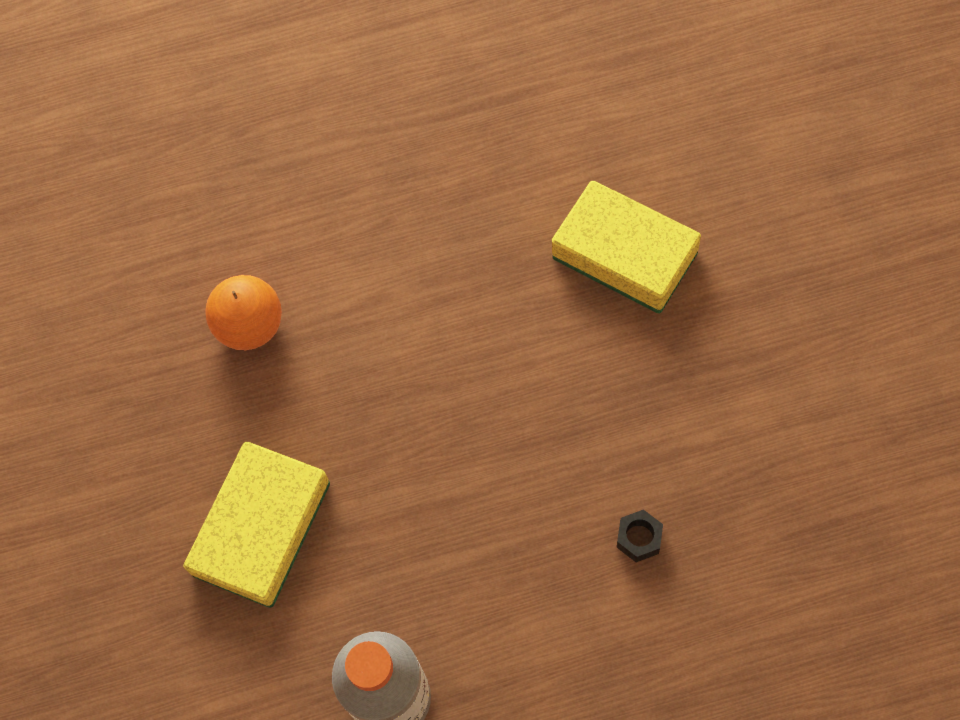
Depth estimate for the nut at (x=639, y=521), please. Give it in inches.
41.3 in.

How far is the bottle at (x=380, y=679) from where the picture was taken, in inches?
35.4 in.

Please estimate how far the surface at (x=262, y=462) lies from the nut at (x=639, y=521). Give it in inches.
11.4 in.

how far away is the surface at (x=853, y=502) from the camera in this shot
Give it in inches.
41.6 in.

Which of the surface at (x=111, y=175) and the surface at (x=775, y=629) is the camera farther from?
The surface at (x=111, y=175).

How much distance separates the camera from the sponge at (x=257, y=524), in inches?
41.2 in.

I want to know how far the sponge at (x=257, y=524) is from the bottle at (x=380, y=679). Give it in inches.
7.9 in.

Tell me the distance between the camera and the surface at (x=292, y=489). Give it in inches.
41.6 in.

